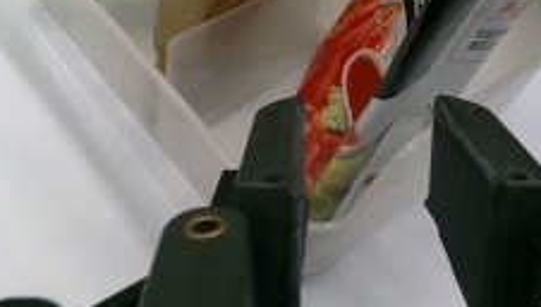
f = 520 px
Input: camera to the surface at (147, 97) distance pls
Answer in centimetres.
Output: About 21.1 centimetres.
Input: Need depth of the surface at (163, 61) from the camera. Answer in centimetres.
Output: Depth: 21.3 centimetres.
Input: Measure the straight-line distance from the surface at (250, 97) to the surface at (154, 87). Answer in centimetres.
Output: ~7.0 centimetres
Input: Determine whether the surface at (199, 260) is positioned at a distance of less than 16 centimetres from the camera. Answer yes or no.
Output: yes
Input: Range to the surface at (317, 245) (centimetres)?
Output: Looks like 17.5 centimetres.
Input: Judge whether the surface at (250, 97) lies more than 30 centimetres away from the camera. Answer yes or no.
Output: no
